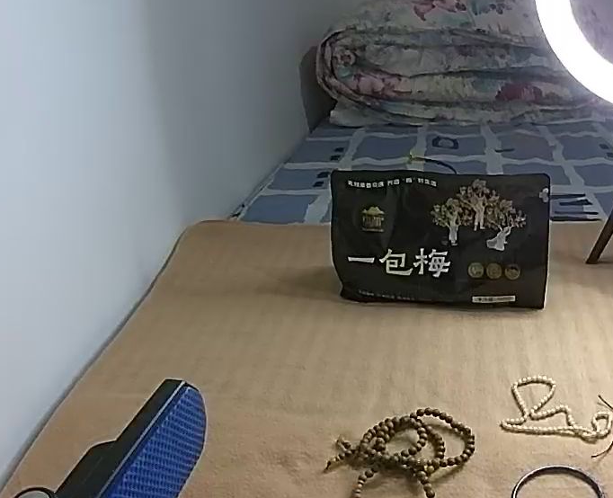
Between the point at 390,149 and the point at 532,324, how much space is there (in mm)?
674

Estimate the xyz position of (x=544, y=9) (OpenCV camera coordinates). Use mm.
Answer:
(224, -237, 469)

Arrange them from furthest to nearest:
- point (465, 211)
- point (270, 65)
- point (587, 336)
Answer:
point (270, 65), point (465, 211), point (587, 336)

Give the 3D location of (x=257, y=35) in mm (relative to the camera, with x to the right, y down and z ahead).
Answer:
(-108, -410, 1023)

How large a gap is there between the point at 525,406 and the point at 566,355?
84mm

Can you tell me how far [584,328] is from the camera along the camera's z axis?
0.509 metres

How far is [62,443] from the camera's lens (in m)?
0.455

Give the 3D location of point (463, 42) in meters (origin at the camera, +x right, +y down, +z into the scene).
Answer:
(0.351, -0.482, 1.186)

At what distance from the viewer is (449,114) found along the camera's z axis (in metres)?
1.269

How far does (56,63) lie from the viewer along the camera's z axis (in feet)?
1.676

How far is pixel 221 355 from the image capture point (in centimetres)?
55.6

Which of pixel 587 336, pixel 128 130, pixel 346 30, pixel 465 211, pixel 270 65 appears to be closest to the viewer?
pixel 587 336

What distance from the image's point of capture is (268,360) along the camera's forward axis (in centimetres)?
54.2

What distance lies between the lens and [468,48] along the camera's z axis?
1.194 m

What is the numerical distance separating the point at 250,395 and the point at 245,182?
1.904 feet

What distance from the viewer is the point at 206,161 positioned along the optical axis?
2.821 ft

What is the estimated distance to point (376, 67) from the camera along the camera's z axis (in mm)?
1252

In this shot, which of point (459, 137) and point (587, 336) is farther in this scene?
point (459, 137)

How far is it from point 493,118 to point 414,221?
2.641ft

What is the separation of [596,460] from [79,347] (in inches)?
20.21

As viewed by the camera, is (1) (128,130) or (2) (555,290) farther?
(1) (128,130)

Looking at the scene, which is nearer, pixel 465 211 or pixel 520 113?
pixel 465 211

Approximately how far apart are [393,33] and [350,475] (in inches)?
41.78
